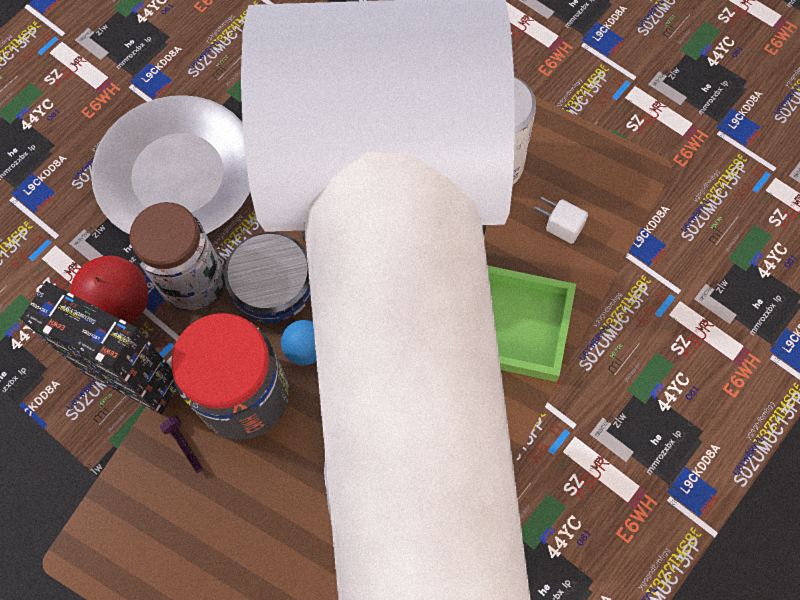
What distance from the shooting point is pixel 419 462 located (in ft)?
1.290

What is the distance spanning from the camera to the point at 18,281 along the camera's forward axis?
0.976 metres

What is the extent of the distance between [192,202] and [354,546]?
0.660 m

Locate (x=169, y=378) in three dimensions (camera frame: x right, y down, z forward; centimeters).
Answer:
(-21.3, 7.3, 90.1)

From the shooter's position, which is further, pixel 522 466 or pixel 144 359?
pixel 522 466

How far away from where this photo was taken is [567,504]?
88.8 centimetres

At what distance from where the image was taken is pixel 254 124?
1.360ft

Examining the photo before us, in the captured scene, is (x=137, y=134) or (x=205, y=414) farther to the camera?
(x=137, y=134)

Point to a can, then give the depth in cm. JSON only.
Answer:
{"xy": [268, 277], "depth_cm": 93.3}

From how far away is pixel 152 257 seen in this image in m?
0.852

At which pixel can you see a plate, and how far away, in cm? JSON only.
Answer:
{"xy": [172, 161], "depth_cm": 101.5}

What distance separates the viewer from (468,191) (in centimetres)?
43.2

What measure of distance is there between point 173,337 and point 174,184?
0.166 m

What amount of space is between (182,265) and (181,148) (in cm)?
20.3

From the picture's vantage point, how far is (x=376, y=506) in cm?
39.5

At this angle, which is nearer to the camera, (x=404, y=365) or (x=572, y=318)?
(x=404, y=365)

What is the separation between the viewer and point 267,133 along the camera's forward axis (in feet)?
1.361

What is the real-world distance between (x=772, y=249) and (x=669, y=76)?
0.219 meters

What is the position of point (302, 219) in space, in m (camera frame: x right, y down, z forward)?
(-0.045, -0.037, 0.447)
